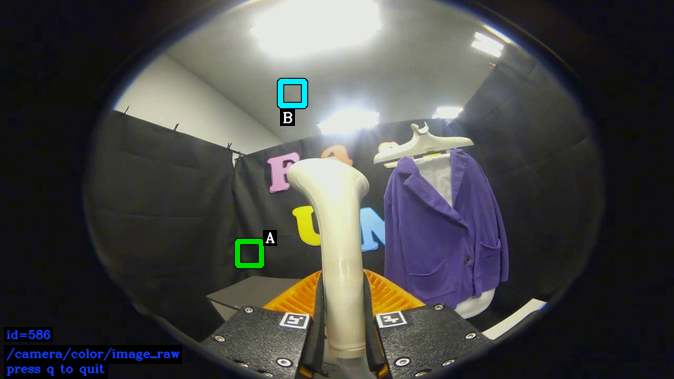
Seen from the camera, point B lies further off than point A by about 1.19 meters.
